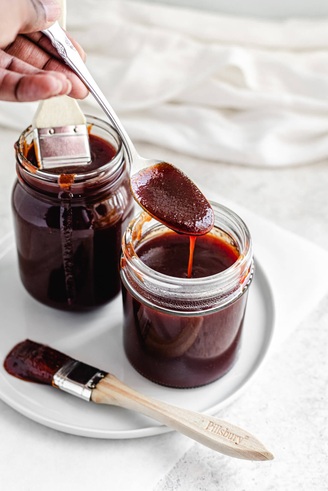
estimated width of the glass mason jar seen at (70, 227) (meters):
0.071
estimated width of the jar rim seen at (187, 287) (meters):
0.079
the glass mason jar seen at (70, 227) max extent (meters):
0.126
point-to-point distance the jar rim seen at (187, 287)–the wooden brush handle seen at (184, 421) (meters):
0.080
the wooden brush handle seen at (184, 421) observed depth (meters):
0.492
